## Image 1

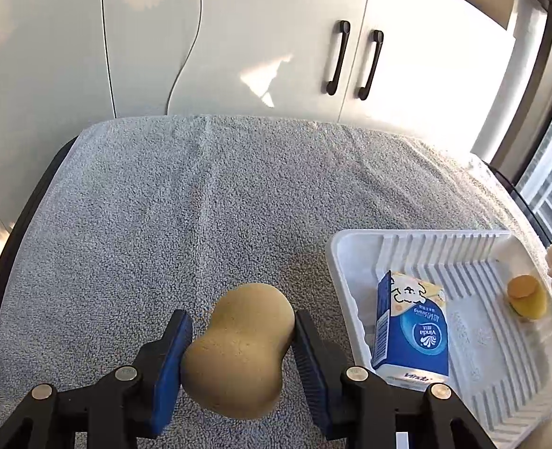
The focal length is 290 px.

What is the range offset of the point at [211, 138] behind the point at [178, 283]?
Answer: 13.7 cm.
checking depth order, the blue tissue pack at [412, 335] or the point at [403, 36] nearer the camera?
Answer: The blue tissue pack at [412, 335].
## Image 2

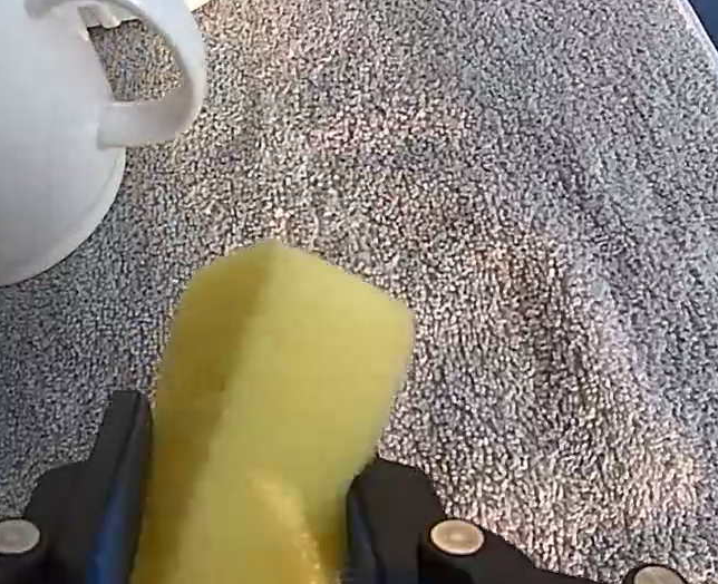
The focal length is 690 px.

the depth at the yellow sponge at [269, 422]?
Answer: 9.8 cm.
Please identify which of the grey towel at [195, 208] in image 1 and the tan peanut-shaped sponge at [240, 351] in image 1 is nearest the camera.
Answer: The tan peanut-shaped sponge.
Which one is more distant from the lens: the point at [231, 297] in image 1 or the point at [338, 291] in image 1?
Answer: The point at [338, 291] in image 1.
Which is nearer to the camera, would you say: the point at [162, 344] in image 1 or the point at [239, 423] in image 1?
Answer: The point at [162, 344] in image 1.
